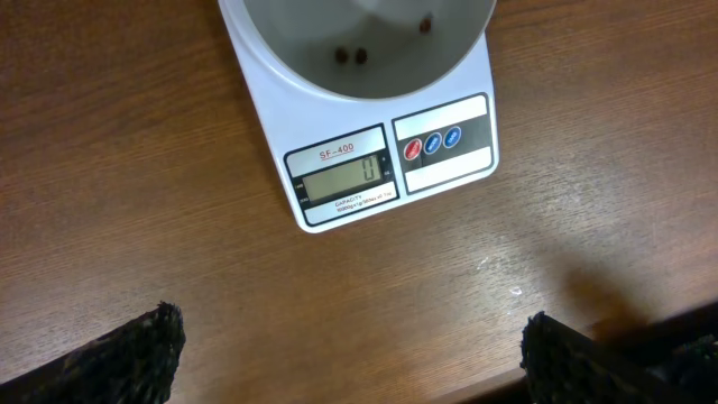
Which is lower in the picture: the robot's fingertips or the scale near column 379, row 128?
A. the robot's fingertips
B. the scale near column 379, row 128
A
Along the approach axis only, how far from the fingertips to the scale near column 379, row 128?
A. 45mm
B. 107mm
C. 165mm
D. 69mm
C
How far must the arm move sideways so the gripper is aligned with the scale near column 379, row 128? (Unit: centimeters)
right by 1.3cm
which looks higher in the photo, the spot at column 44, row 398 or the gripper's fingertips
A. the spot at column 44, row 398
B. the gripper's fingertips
B
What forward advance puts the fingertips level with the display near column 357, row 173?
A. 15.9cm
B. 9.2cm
A
